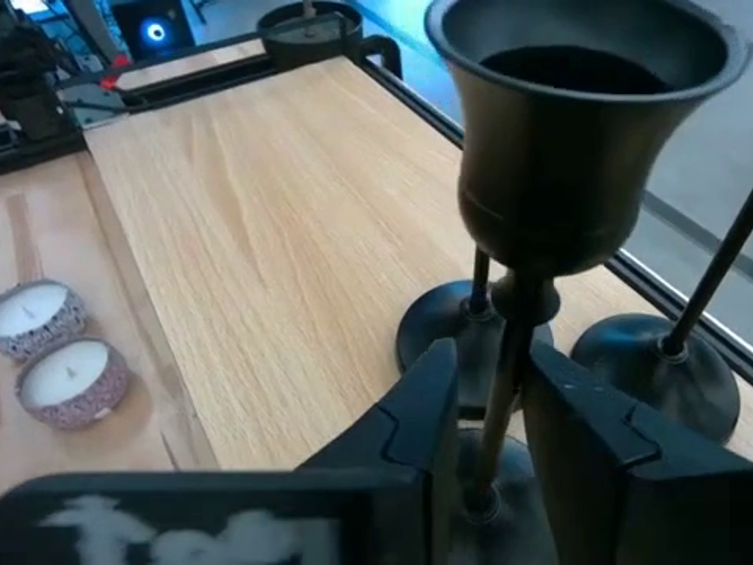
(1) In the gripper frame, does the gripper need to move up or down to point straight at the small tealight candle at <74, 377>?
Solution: Go down.
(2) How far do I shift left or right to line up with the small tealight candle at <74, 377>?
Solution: That's 10.4 in to the left.
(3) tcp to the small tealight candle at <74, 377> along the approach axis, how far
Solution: It's 7.9 in.
